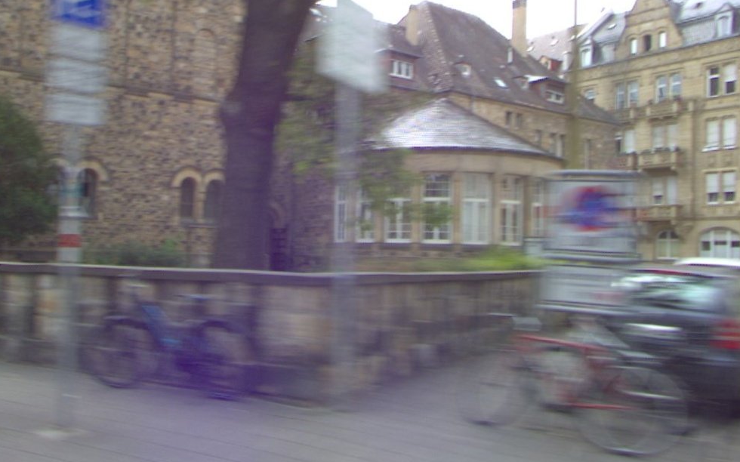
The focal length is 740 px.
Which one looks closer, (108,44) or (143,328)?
(108,44)

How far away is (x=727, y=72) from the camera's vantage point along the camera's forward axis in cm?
5333

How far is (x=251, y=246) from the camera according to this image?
12.3 m

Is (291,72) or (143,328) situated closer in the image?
(143,328)

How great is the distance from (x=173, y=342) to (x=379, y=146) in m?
7.13

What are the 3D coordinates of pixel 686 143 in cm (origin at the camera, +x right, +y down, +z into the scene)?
(2215, -599, 5464)

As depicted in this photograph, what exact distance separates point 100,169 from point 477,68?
2300 cm

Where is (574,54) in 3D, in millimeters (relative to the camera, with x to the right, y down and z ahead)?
(4204, -3535, 15880)

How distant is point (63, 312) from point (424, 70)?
109ft

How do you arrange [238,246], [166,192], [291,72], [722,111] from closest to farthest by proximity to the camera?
[291,72] < [238,246] < [166,192] < [722,111]

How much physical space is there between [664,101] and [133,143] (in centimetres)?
4268

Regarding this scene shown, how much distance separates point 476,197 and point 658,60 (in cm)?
3546

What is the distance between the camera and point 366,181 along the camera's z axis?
14432 mm

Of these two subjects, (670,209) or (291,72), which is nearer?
(291,72)

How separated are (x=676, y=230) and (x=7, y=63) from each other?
4726 cm

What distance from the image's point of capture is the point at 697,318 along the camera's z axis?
291 inches

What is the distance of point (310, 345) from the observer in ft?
21.2

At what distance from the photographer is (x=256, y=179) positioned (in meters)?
12.2

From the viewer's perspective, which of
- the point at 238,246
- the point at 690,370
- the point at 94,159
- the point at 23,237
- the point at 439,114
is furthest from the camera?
the point at 439,114

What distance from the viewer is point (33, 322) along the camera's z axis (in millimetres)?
8080

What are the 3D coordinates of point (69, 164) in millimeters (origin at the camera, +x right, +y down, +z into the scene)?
(-9902, -2123, 23574)

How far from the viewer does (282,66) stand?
1105 cm

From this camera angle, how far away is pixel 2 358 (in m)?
8.19
